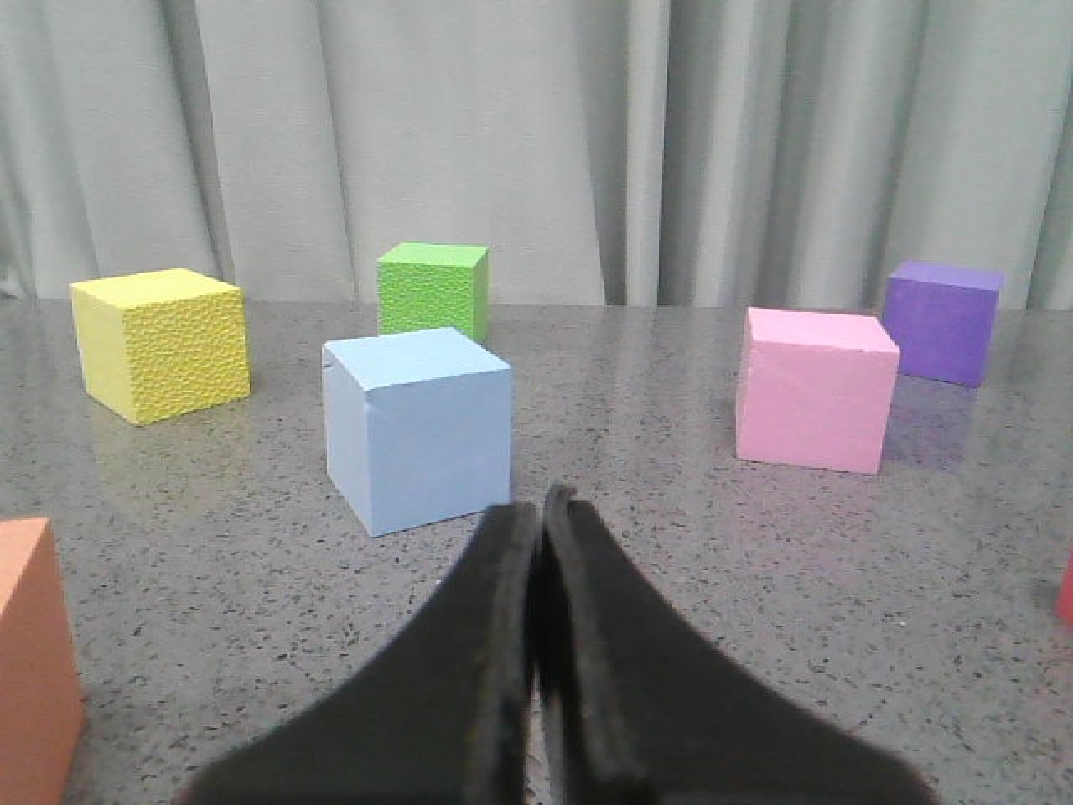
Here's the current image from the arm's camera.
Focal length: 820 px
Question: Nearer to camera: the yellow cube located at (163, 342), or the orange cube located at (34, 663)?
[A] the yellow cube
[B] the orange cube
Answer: B

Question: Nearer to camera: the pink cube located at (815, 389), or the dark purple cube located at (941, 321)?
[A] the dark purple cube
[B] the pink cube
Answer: B

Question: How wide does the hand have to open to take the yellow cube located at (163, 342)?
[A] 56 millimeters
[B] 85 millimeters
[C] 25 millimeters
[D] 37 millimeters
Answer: B

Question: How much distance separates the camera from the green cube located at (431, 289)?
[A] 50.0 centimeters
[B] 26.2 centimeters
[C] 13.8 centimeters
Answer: A

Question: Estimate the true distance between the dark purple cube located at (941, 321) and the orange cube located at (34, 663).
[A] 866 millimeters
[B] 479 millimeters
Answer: B

